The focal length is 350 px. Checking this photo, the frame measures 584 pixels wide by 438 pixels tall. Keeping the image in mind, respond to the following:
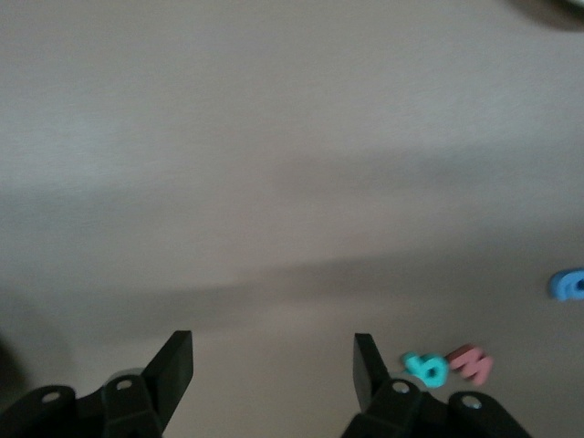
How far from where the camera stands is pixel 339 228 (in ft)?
0.872

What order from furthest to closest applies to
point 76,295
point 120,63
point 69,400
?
1. point 76,295
2. point 120,63
3. point 69,400

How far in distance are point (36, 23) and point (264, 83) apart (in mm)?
148

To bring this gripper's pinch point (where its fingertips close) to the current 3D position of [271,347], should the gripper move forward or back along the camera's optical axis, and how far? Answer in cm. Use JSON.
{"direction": "forward", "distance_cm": 11.3}

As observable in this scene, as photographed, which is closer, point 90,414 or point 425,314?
point 90,414

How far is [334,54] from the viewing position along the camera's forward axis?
24.4 centimetres

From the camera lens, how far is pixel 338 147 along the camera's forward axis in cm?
25.5

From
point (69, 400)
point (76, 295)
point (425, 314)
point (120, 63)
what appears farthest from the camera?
point (425, 314)

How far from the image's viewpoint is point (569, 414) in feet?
1.038

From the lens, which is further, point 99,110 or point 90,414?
point 99,110

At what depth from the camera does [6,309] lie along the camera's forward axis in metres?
0.253

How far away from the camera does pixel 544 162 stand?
0.273 m

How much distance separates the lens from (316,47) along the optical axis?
0.795 feet

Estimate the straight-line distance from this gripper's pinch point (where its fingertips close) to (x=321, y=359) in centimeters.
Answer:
13.2

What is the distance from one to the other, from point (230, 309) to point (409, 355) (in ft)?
0.492

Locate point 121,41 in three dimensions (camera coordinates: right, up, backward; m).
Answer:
(-0.114, 0.119, -0.230)

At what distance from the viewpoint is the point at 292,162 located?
0.834ft

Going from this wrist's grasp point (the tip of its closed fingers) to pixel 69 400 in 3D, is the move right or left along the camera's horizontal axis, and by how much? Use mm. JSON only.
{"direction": "left", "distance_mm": 55}

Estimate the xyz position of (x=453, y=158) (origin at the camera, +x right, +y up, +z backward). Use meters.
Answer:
(0.120, 0.049, -0.265)

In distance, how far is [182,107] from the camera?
241 mm

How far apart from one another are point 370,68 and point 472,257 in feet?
0.544

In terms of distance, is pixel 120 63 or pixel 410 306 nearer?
pixel 120 63

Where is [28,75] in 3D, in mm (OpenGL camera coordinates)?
(-173, 96, -228)

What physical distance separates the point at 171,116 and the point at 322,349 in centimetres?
20.8

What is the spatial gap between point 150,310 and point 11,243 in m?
0.105

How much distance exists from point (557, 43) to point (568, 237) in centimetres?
15.0

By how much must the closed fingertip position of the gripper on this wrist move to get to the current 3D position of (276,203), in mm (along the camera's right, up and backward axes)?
(-3, 76, -94)
